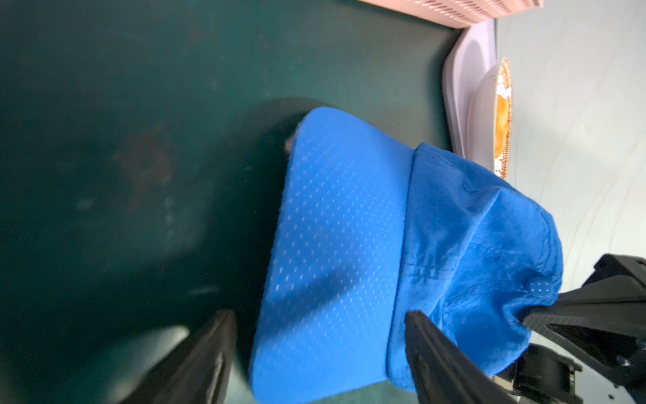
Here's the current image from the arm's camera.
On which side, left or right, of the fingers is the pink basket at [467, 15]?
right

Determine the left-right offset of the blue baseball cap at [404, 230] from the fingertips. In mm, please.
right: 47 mm

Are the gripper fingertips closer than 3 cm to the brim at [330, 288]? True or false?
true

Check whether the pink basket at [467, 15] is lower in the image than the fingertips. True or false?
false

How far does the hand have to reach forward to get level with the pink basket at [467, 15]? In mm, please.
about 209 mm

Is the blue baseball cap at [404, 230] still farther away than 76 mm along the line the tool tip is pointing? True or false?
false

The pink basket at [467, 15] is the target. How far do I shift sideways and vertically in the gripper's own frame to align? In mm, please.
right: 146 mm; up: 135 mm

